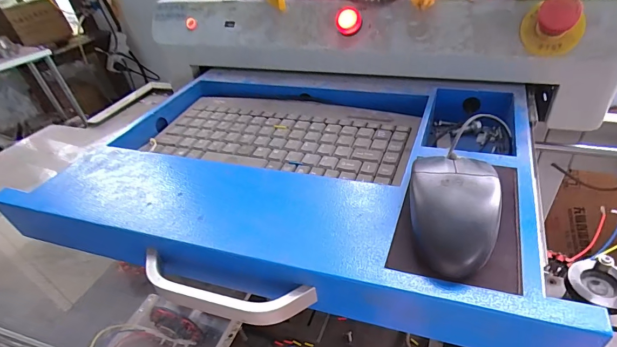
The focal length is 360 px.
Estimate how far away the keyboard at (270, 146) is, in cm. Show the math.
Opposite edges: (173, 121), (409, 152)
True span ~ 26.4 cm
Span in the image = sqrt((409 - 173)**2 + (152 - 121)**2) = 238 px
Distance from the camera = focal length * true span / span in the image = 360 * 26.4 / 238 = 39.9 cm
